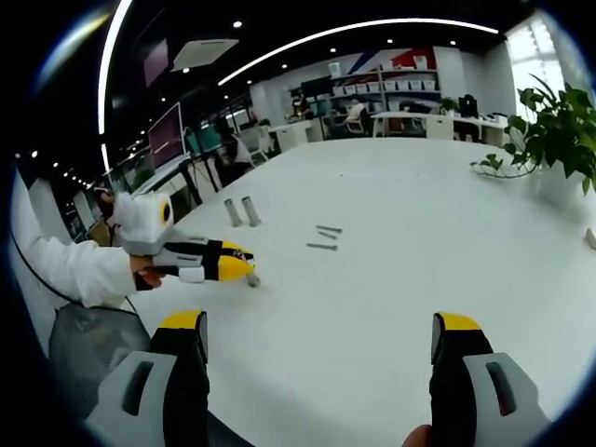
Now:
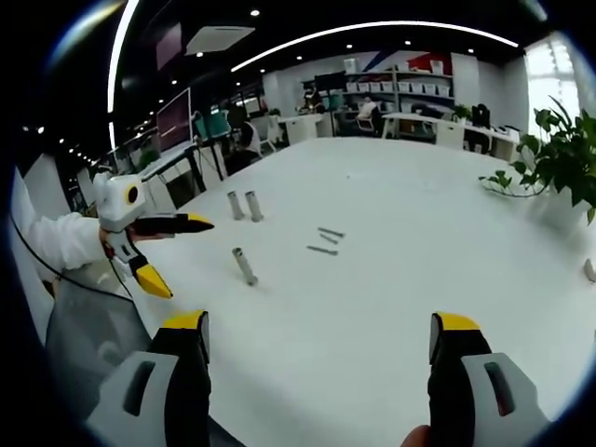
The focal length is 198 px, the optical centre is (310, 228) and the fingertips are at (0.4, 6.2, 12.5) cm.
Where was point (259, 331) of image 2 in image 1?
[263, 331]
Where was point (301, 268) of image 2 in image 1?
[301, 266]
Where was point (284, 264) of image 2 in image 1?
[285, 264]
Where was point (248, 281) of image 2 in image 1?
[249, 283]
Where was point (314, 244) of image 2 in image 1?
[314, 241]
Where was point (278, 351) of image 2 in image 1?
[283, 350]
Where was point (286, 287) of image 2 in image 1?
[288, 286]
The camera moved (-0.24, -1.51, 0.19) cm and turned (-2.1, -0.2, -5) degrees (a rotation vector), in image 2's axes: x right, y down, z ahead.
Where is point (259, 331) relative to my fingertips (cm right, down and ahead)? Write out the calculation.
Match in image 1: (263, 331)
Lens distortion: too large to triangulate
Depth ~ 20.7 cm
Right of the camera ~ -6.1 cm
Down from the camera ~ 12.3 cm
From the fingertips = (right, down, depth) - fingertips = (-6.1, 12.3, 20.7) - (0.4, 6.2, 12.5) = (-6.5, 6.1, 8.2) cm
Between the fingers? no
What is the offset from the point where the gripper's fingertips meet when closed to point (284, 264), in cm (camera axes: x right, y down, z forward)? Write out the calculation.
Match in image 1: (285, 264)
Lens distortion: small
With the camera's turn undone = (285, 264) rotated by (2.1, 0.2, 5) degrees = (283, 254)
Shift in y = 254 - 264 = -10 px
Pixels from centre = 254 - 228 = 26 px
Depth = (focal length * move down - pixels from centre * move ahead) / shift = (198 * (-1.51) - 26 * 0.19) / (-10) = (-298.98 - 4.94) / (-10) = -303.92 / (-10) = 30.4 cm
Right of the camera ~ -4.0 cm
Down from the camera ~ 5.8 cm
From the fingertips = (right, down, depth) - fingertips = (-4.0, 5.8, 30.4) - (0.4, 6.2, 12.5) = (-4.4, -0.4, 17.9) cm
Between the fingers? no
